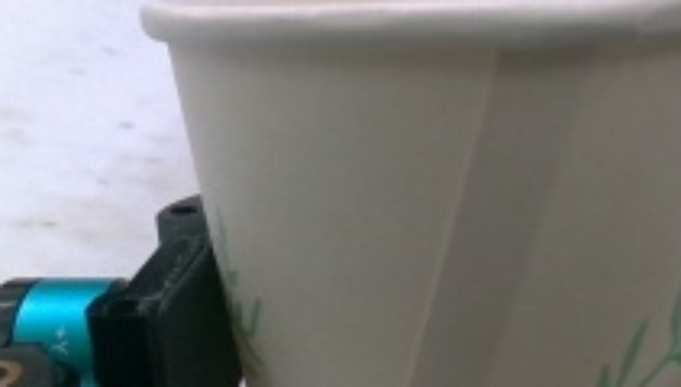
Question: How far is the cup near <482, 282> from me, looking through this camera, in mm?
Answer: 61 mm

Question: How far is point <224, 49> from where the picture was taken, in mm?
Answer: 64 mm

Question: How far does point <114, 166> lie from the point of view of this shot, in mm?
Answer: 226 mm

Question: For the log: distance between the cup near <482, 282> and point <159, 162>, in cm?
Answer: 18 cm

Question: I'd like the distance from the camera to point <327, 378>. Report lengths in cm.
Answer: 7 cm

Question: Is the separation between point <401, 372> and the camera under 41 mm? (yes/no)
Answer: No

